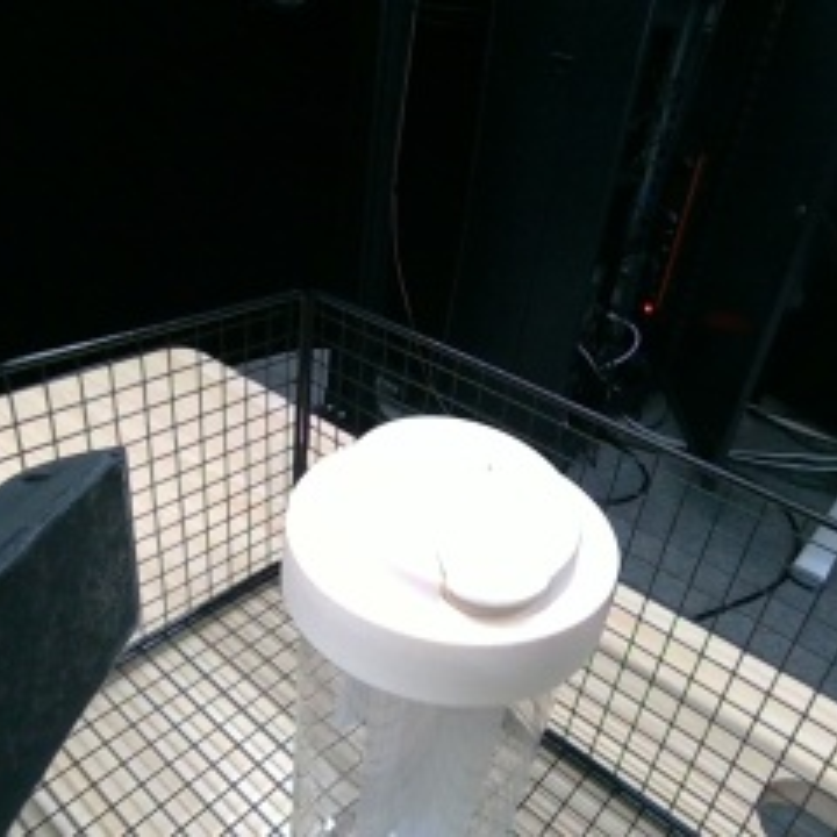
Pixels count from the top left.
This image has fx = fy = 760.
grip width for the lid at (451, 549) = 0.079 metres
